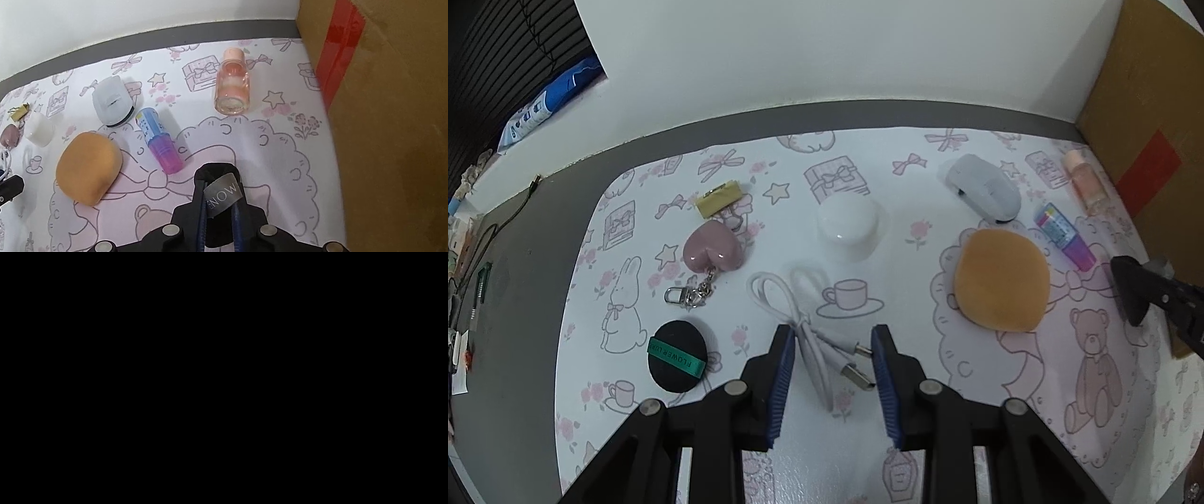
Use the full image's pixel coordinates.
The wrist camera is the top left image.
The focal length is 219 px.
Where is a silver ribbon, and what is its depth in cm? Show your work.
Location: (223, 192)
Opposite edges: (211, 183), (228, 208)
Apparent size = √((228 - 211)² + (208 - 183)²) = 30 px
True size ≈ 1.5 cm
Distance from the camera = focal length × true size / apparent size = 219 × 1.5 / 30 = 10.9 cm
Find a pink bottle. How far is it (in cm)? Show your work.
Location: (232, 82)
Opposite edges: (215, 81), (249, 82)
Apparent size = √((249 - 215)² + (82 - 81)²) = 34 px
True size ≈ 2.8 cm
Distance from the camera = focal length × true size / apparent size = 219 × 2.8 / 34 = 18.0 cm
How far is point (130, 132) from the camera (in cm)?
17.9
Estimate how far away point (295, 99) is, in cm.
17.2
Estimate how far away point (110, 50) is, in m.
0.254
